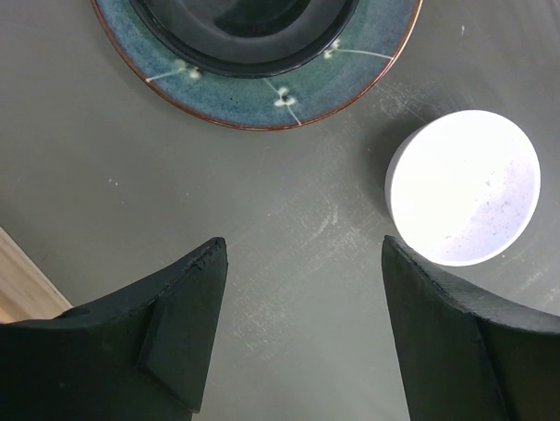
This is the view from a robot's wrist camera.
Prompt: To spot the white bowl seen at x=463, y=178 near the beginning of an edge-to-edge sweep of the photo, should the sweep begin at the left or right edge?
Response: right

Prompt: Gust hitting the white bowl seen at x=463, y=178 on its outward-facing side: would it move right or left in the photo?
Response: left

